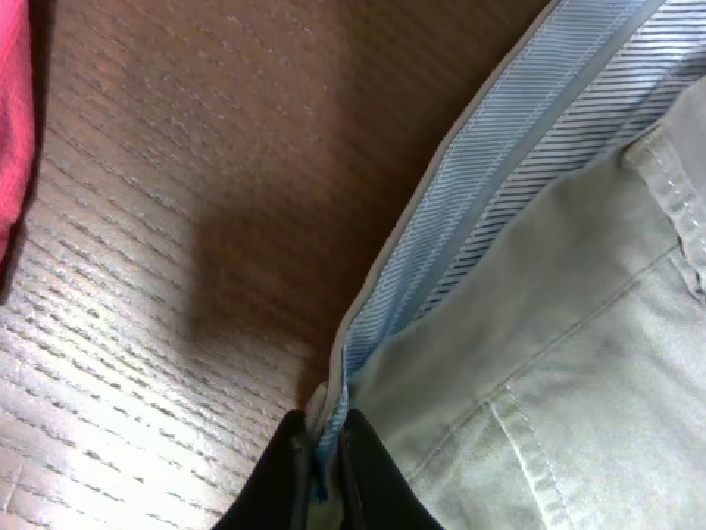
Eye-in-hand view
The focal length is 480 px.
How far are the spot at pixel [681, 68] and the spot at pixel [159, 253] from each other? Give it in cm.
My estimate is 13.1cm.
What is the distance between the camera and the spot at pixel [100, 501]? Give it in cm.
The camera is 11.2cm from the spot at pixel [100, 501].
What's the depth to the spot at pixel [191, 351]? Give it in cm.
I'd say 11.0cm.
